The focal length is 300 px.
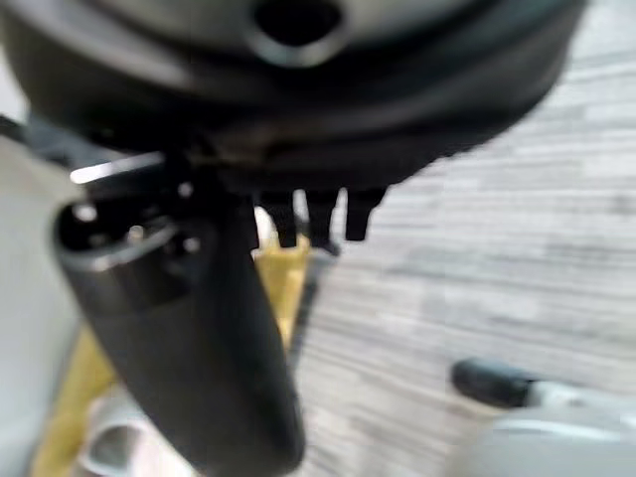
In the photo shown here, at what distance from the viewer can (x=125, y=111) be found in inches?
1.94

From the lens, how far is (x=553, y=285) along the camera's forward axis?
0.478 meters

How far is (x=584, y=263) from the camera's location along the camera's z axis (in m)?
0.464

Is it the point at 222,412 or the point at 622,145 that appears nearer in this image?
the point at 222,412

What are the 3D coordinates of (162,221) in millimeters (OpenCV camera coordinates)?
(-33, -6, 65)

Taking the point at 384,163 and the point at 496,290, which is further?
the point at 496,290

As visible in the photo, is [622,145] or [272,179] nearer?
[272,179]

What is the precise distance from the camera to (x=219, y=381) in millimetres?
77

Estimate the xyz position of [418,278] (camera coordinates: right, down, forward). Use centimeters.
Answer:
(20.5, 6.1, 59.2)

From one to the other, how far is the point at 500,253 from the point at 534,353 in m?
0.167

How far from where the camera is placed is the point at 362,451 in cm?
56.4

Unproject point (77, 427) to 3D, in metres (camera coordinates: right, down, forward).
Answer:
(-0.373, 0.282, 0.468)

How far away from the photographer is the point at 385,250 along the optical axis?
647 millimetres

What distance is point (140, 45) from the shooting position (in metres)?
0.042

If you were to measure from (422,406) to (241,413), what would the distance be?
54.8cm

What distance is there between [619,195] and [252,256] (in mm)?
628

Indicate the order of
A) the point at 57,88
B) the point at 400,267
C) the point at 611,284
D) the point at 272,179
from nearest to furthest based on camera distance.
the point at 57,88 → the point at 272,179 → the point at 611,284 → the point at 400,267

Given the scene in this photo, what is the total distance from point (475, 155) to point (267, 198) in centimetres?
62.7

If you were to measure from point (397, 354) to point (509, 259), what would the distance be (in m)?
0.263

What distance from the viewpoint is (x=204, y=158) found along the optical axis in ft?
0.197

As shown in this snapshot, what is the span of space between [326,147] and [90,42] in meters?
0.037

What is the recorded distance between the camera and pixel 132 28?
0.041 metres

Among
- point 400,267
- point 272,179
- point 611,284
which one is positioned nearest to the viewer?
point 272,179
